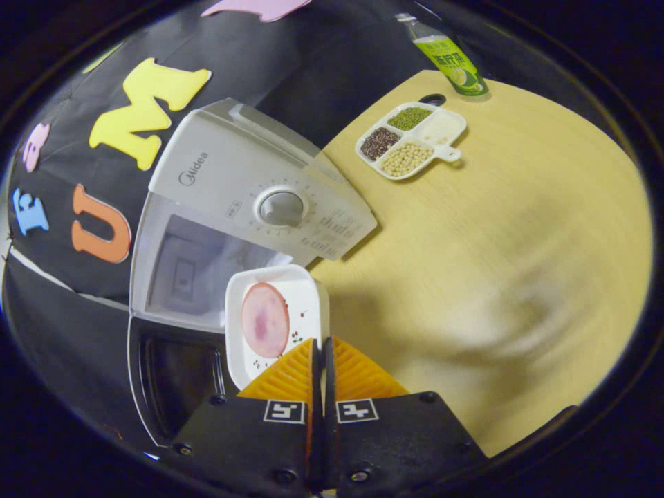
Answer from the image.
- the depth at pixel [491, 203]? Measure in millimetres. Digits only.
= 181
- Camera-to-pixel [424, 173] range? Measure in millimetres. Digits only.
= 250
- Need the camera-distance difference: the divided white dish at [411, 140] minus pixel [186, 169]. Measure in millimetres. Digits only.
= 132
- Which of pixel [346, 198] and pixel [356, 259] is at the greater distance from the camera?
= pixel [356, 259]
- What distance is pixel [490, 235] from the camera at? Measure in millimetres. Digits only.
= 176
